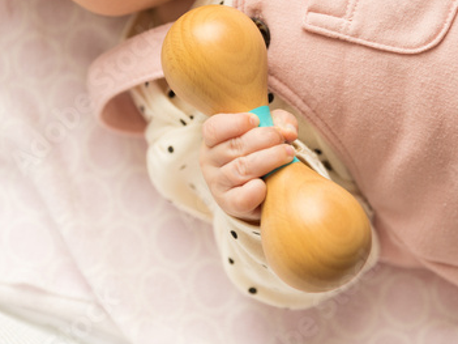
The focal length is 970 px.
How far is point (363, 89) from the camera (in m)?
0.484
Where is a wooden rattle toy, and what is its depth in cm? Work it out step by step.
Pixel: (294, 191)
Edges: (189, 13), (343, 283)
Size in the image = √((343 − 189)² + (283 − 13)²) = 311 px
Actual size ≈ 13.5 cm
Distance = focal length × actual size / size in the image = 970 × 13.5 / 311 = 42.1 cm
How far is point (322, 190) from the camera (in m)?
0.413
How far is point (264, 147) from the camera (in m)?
0.437
